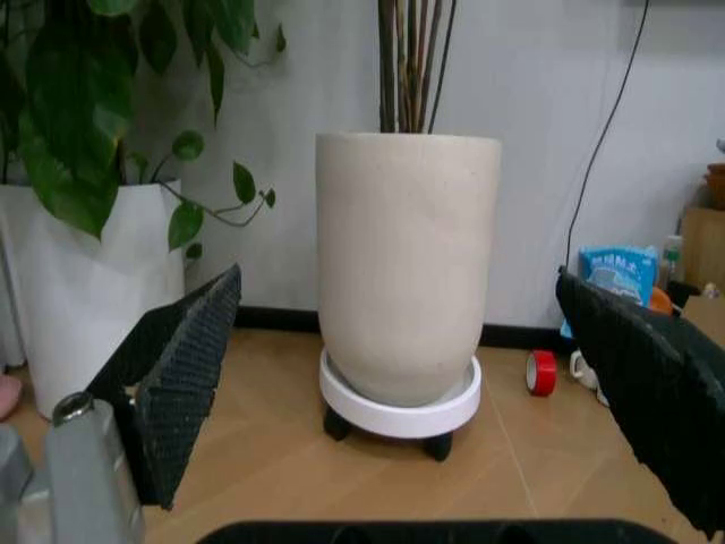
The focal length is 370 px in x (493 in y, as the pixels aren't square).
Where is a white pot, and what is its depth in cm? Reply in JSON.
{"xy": [406, 201], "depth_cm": 66.3}
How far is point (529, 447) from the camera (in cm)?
84.0
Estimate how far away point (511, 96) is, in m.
1.114
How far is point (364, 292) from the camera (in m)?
0.717
